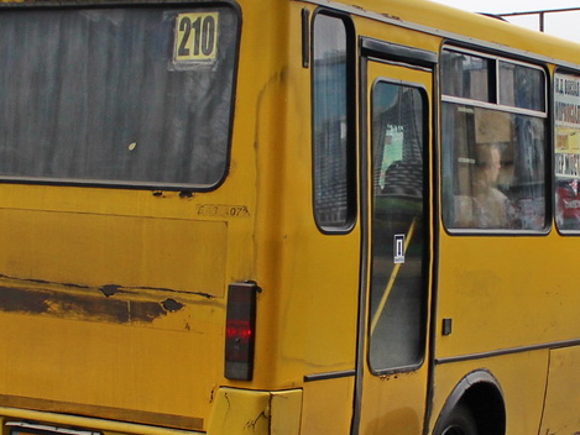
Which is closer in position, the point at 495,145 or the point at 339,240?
the point at 339,240

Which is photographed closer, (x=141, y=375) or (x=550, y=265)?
(x=141, y=375)

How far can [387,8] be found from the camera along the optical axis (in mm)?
6842

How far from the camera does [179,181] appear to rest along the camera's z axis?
20.3 feet

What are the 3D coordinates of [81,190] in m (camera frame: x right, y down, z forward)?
(-0.98, -0.12, 6.40)

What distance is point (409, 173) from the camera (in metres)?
6.97

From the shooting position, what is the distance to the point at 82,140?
646 centimetres

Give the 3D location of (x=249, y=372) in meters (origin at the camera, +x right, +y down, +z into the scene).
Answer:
(-0.18, 0.67, 5.88)

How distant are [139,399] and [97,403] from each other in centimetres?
23

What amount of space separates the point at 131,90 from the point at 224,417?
1.60 metres

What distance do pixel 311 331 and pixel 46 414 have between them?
1.34 meters

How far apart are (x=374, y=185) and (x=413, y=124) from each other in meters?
0.58

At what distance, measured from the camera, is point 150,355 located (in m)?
6.14

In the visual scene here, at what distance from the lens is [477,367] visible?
7.62 metres

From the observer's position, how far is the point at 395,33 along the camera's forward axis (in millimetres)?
6892

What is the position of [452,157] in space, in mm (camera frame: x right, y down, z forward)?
(879, -325, 7391)

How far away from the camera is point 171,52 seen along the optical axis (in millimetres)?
6299

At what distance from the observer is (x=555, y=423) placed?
28.5 feet

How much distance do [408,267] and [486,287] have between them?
0.91 m

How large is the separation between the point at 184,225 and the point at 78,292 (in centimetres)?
66
